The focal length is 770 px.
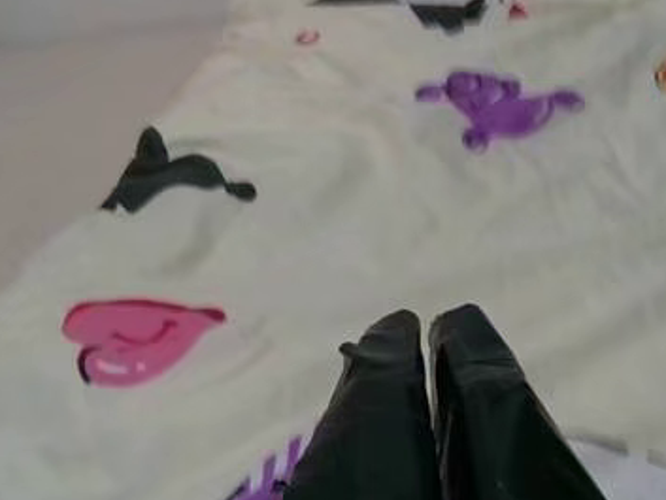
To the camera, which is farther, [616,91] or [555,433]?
[616,91]

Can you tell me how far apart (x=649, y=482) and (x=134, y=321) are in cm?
22.3

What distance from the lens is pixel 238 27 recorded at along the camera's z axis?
77.2 centimetres

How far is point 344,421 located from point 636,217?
0.357 metres

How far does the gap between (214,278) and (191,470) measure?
0.128 meters

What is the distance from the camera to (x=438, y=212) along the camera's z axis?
424 mm

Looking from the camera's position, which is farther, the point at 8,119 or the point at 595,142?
the point at 8,119

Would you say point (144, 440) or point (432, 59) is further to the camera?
point (432, 59)

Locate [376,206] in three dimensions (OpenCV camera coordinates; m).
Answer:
(0.024, -0.024, 0.434)

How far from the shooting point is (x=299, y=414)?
0.968 ft

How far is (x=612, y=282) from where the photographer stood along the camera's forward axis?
1.152 feet

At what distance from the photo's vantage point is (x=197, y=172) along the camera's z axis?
19.29 inches

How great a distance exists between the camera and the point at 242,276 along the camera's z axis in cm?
38.6

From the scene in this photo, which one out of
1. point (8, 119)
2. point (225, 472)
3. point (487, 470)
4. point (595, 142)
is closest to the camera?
point (487, 470)

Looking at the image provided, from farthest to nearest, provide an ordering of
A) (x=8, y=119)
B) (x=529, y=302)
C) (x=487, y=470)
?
(x=8, y=119), (x=529, y=302), (x=487, y=470)

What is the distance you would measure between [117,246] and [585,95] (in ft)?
1.074

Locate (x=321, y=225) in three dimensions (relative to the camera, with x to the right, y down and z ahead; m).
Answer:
(-0.006, -0.013, 0.425)

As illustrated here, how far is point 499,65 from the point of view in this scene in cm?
58.8

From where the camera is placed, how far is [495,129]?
499 millimetres

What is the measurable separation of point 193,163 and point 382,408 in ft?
1.450

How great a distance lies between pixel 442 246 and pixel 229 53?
1.253ft

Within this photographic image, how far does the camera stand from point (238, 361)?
1.058 feet

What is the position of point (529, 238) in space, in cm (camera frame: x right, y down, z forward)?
(10.0, -0.6, 39.2)
